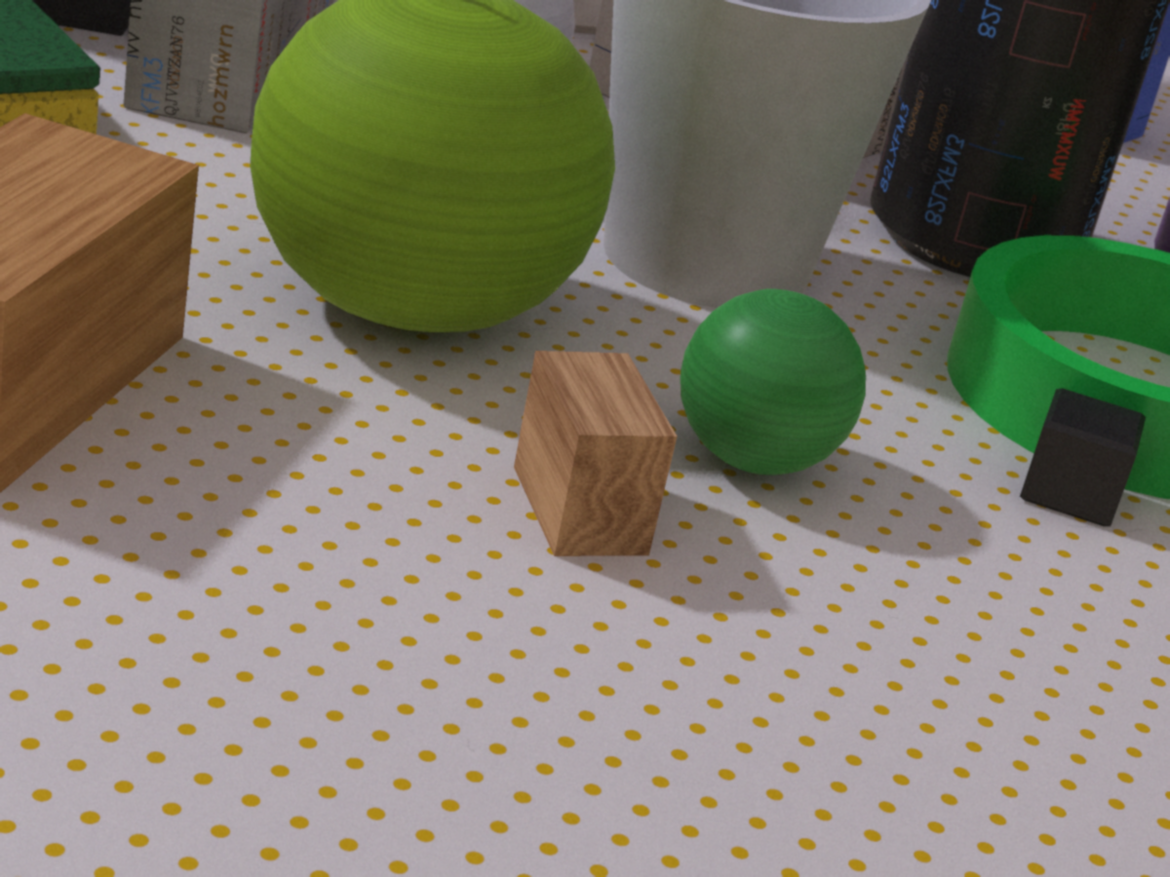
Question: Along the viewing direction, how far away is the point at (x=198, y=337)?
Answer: Approx. 45.6 cm

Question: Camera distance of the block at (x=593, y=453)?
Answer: Approx. 39.4 cm

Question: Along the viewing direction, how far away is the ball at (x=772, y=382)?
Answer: Approx. 42.3 cm

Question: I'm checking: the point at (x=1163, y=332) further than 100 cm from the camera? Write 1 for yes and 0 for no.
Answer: 0

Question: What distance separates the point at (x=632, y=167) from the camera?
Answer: Approx. 50.8 cm

